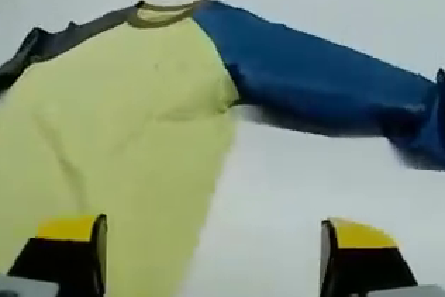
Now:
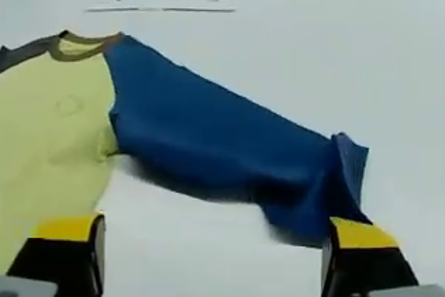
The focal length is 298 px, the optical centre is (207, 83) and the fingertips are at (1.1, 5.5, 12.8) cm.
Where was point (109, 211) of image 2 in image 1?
[240, 159]
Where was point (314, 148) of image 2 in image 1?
[421, 84]
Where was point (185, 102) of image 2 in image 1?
[295, 52]
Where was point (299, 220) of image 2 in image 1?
[424, 146]
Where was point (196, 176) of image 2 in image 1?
[323, 117]
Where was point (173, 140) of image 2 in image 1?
[297, 83]
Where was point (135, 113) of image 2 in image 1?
[249, 65]
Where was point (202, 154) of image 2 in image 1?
[327, 94]
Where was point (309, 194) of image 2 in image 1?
[428, 124]
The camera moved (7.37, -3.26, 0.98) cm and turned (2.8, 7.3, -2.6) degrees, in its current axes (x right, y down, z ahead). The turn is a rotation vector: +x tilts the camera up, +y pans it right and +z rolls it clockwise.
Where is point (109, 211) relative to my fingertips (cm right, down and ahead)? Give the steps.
Match in image 1: (240, 159)
Lens distortion: too large to triangulate
Estimated depth: about 21.6 cm
Right of the camera: about -8.0 cm
Down from the camera: about 10.4 cm
Offset = (right, down, depth) - fingertips = (-8.0, 10.4, 21.6) - (1.1, 5.5, 12.8) = (-9.1, 4.9, 8.8) cm
Is that point where the fingertips would close? no
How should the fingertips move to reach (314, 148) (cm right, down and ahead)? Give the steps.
Match in image 1: (421, 84)
Lens distortion: too large to triangulate
Estimated depth: about 23.5 cm
Right of the camera: about 9.0 cm
Down from the camera: about 5.4 cm
Offset = (right, down, depth) - fingertips = (9.0, 5.4, 23.5) - (1.1, 5.5, 12.8) = (7.9, -0.1, 10.7) cm
Is that point where the fingertips would close? no
